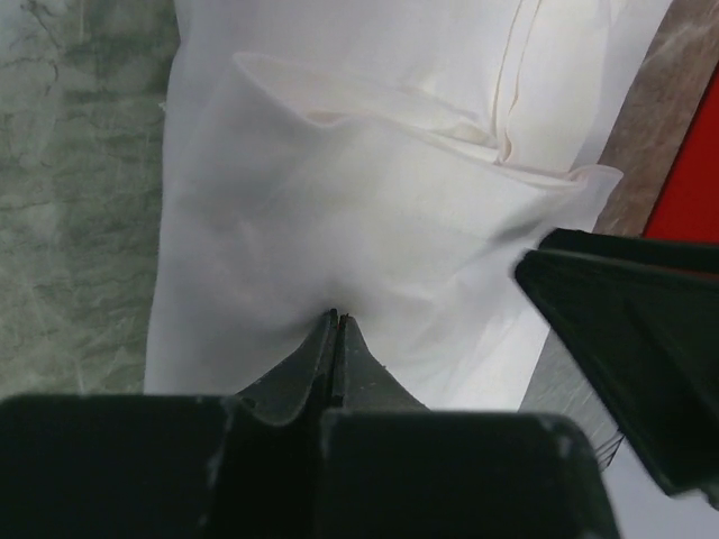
What's the straight distance from the surface at x=654, y=340 over to the surface at x=671, y=218, in cm? No need to be exact.
Answer:
27 cm
I want to know how far the surface at x=447, y=323 is from the camera. Answer in cm. No need to be exact.
Answer:
20 cm
How far from the camera would you say the surface at x=551, y=341 is, in cm? No need to be exact.
Answer:
34 cm
Taking the surface at x=611, y=408 as the closer one, how much farther is the surface at x=624, y=118, in cm? No need to be exact.
Answer:
13 cm
Find the depth of the surface at x=671, y=218. Answer in cm. No need to be exact.
Answer:
34 cm
